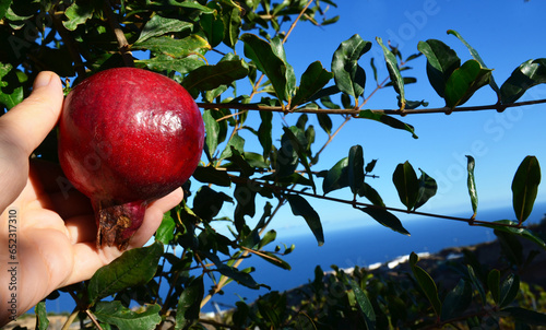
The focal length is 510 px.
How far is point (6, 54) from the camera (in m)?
0.36
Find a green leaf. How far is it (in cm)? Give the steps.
Position in the image: (125, 271)
Opposite edges: (87, 293), (162, 249)
Size in the image = √((162 - 87)² + (293 - 249)²) = 87 px
True size ≈ 5.6 cm
Distance = focal length × true size / size in the image = 510 × 5.6 / 87 = 32.8 cm
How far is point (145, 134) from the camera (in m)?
0.27
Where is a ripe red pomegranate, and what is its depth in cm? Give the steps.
Position in the image: (127, 144)
Opposite edges: (107, 245), (144, 70)
Size in the image = √((144 - 107)² + (245 - 70)²) = 179 px
True size ≈ 9.9 cm
Distance = focal length × true size / size in the image = 510 × 9.9 / 179 = 28.2 cm
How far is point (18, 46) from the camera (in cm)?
35.6
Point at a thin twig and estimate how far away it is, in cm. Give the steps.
Position in the image: (389, 209)
Opposite edges: (232, 180), (522, 226)
Size in the image = √((522 - 232)² + (226 - 180)²) = 294 px
True size ≈ 19.3 cm
Distance = focal length × true size / size in the image = 510 × 19.3 / 294 = 33.5 cm
